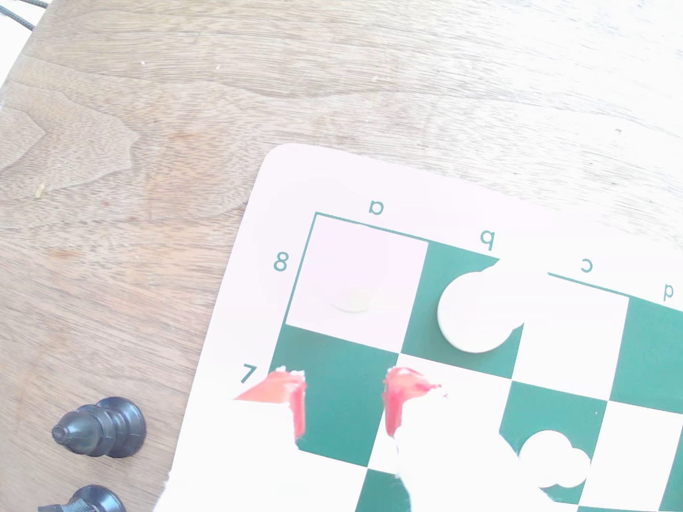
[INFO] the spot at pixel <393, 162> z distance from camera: 19.6 centimeters
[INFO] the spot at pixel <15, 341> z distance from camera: 18.3 centimeters
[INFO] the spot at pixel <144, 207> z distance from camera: 19.4 centimeters
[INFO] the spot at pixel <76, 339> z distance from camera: 18.3 centimeters
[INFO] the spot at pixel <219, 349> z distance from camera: 18.1 centimeters
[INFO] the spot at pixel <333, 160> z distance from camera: 19.6 centimeters
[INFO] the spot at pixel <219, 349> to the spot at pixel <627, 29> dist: 21.6 centimeters
